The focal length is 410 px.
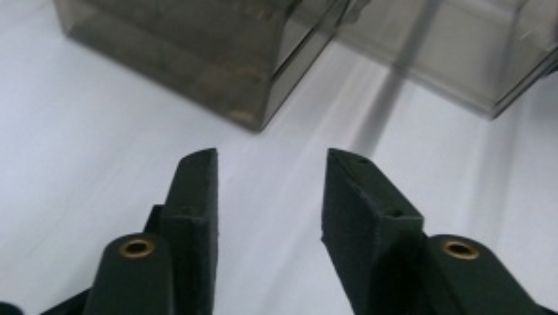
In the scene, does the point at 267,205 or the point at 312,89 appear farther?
the point at 312,89

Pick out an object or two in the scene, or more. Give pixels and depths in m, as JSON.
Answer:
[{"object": "box", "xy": [198, 17], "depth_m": 0.173}]

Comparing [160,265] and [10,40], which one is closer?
[160,265]

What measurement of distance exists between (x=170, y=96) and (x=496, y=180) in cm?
17.5

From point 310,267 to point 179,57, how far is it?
11.6cm

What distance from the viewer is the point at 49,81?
205 mm

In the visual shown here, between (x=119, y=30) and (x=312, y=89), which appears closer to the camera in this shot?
(x=119, y=30)

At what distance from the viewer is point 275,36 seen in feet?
0.531

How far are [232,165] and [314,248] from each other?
54 millimetres

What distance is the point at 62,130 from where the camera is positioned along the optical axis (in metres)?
0.189

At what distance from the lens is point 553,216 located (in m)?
0.212

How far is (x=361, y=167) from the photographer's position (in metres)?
0.091

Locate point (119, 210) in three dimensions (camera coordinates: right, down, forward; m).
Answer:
(-0.070, 0.023, 0.171)

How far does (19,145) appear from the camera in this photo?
0.180 meters

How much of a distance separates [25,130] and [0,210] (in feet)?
0.145

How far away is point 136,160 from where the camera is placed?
0.613 feet

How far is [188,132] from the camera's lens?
0.664ft

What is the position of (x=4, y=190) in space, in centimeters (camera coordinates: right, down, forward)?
(-12.0, 1.4, 16.6)
